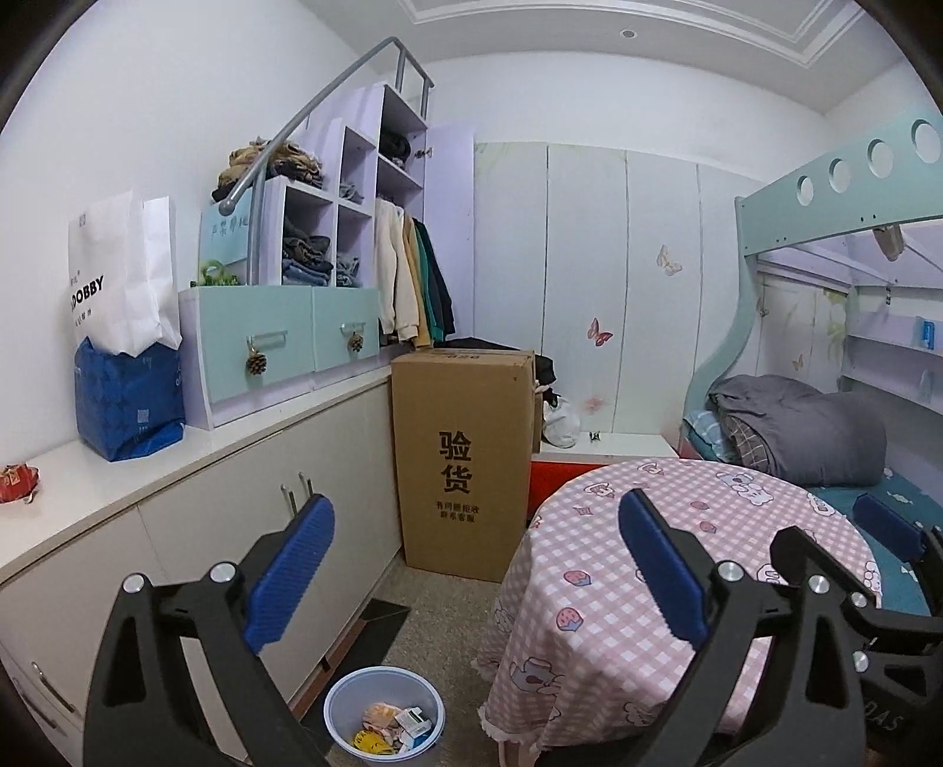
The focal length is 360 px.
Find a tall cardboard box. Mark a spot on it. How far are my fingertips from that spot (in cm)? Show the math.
Where the fingertips would meet: at (473, 488), depth ≈ 13.1 cm
Tall cardboard box: at (463, 408), depth ≈ 112.3 cm
Forward = object depth − fingertip depth = 112.3 − 13.1 = 99.2 cm
Right of the fingertips ≈ -3.3 cm
Down from the fingertips ≈ 1.1 cm
Straight-line distance = √(forward² + right² + down²) = √(99.2² + (-3.3)² + 1.1²) = 99.3 cm
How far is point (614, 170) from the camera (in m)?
1.451
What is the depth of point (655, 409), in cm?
167.6
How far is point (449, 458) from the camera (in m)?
1.174
